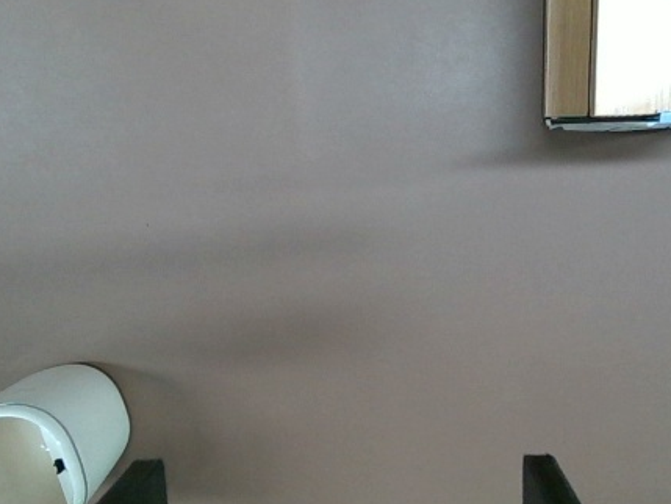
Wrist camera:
pixel (634, 335) distance to camera (cm) = 63
pixel (344, 119) depth value (cm) = 61
Distance (pixel (157, 224), pixel (634, 335)) (cm) = 52
depth at pixel (327, 309) (cm) = 65
distance between pixel (441, 93) and pixel (177, 97) (cm) = 27
